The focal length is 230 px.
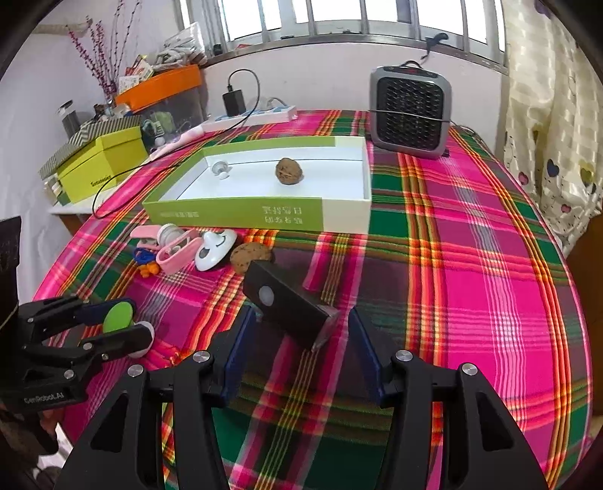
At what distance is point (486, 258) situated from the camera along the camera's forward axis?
154 millimetres

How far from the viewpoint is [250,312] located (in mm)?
109

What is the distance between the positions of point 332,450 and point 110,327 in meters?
0.164

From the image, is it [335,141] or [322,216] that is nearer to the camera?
[322,216]

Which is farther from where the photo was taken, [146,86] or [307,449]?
[146,86]

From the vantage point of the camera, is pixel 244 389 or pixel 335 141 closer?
pixel 244 389

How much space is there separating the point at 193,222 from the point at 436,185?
27.6 cm

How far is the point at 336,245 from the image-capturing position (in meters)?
0.184

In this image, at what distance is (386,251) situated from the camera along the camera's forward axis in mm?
174

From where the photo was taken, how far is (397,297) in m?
0.147

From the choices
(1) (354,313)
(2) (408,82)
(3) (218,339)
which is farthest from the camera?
(2) (408,82)

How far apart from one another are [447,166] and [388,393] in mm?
322

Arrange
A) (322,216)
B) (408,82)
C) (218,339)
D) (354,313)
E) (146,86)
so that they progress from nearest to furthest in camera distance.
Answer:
(218,339), (354,313), (322,216), (408,82), (146,86)

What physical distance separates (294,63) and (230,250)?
0.589 meters

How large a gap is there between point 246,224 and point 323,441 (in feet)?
0.593

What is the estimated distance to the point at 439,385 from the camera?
6.1 cm

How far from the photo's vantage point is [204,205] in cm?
19.9

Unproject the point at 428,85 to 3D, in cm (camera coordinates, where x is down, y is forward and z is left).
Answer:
(-21.0, 20.1, -16.2)

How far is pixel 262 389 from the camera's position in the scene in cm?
11.5

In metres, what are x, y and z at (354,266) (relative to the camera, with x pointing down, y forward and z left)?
(0.010, 0.169, -0.040)

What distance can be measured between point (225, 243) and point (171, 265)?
56mm

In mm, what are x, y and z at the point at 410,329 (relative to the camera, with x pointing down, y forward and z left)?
(49, 129, -70)

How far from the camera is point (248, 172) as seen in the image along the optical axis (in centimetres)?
29.2
